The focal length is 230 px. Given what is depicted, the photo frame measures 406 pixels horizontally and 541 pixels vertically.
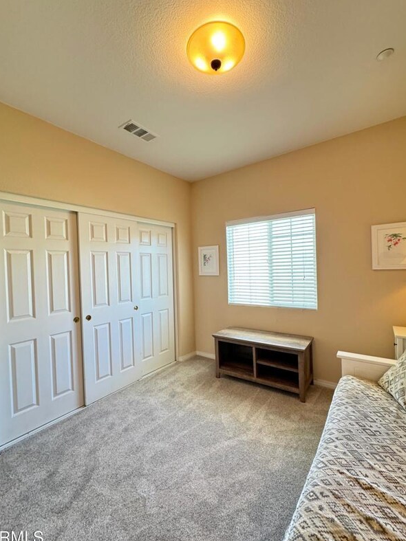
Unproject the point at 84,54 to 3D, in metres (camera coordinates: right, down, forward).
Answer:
(-0.76, -1.39, 1.51)

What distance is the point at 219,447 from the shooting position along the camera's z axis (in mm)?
1852

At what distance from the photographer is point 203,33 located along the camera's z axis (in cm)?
135

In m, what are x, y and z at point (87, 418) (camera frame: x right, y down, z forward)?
(-1.13, 1.45, 2.27)

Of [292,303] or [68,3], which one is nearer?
[68,3]

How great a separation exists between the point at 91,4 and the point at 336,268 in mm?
2868

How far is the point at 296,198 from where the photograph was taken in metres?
2.85

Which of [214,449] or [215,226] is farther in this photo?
[215,226]

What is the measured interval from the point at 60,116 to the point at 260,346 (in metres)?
3.05

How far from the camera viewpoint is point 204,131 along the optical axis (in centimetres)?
239

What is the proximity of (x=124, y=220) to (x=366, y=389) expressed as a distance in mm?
2900

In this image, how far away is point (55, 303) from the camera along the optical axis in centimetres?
228

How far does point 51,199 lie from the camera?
222cm

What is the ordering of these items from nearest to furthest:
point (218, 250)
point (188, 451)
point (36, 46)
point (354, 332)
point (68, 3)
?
point (68, 3), point (36, 46), point (188, 451), point (354, 332), point (218, 250)

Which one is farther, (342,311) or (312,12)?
(342,311)

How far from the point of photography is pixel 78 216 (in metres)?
2.44

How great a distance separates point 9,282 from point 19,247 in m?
0.32

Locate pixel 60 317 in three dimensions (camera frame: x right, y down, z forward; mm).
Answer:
(-1410, 465, 2311)

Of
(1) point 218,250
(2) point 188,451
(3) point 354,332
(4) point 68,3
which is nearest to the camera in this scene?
(4) point 68,3

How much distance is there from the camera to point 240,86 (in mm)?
1786

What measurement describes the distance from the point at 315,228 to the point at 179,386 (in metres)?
2.51

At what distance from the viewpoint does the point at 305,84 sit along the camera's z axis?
1.80 metres

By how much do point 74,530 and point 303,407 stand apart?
2.01m
